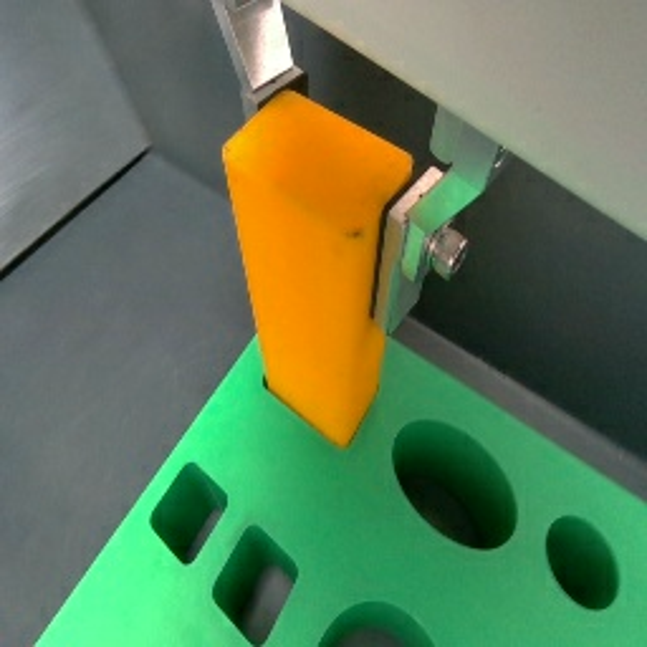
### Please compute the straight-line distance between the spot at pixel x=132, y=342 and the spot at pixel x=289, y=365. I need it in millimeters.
161mm

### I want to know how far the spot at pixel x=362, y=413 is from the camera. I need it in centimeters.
19.1cm

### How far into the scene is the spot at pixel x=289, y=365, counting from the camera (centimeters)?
17.7cm

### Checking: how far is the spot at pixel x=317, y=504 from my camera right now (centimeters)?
17.8cm

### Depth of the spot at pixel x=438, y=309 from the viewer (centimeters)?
26.5cm

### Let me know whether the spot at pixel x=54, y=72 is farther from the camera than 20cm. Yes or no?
Yes

